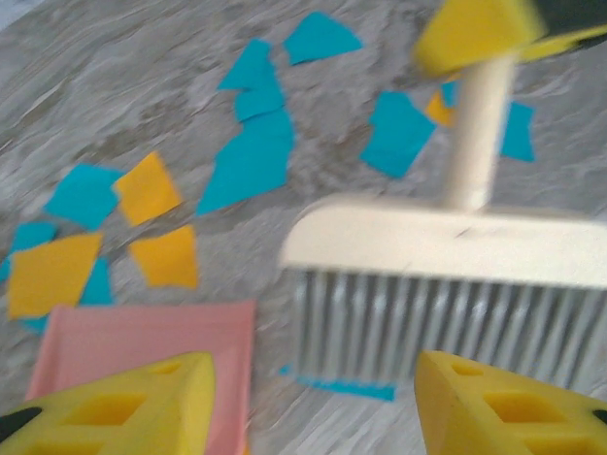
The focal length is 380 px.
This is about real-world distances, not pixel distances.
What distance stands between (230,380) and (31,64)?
373mm

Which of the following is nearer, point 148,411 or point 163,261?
point 148,411

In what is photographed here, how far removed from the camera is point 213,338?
27.4 cm

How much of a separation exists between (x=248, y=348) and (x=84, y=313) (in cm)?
12.4

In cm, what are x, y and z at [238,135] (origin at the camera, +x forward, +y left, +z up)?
(34.6, 5.9, 8.3)

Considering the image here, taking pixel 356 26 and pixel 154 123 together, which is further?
pixel 356 26

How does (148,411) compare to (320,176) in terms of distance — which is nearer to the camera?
(148,411)

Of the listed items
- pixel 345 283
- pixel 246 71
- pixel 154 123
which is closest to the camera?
pixel 345 283

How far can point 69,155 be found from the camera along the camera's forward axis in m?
0.34

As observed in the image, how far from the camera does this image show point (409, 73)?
1.227ft

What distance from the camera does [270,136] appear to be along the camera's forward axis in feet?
1.13

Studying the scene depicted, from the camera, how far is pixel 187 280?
292 mm

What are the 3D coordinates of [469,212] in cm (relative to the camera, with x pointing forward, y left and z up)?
(16.2, -7.1, 0.6)

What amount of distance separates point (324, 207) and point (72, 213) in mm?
252

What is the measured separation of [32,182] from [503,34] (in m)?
0.36

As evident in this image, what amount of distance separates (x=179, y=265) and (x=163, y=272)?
0.01m

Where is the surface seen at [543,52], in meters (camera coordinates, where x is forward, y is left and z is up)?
(0.148, -0.095, 0.069)

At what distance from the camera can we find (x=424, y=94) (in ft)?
1.19

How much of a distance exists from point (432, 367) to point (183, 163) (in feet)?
0.98

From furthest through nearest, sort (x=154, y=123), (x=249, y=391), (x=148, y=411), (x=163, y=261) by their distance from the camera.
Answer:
(x=154, y=123)
(x=163, y=261)
(x=249, y=391)
(x=148, y=411)

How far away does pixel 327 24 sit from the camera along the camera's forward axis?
1.321ft

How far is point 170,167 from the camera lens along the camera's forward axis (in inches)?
13.14

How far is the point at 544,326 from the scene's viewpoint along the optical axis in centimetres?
17.9
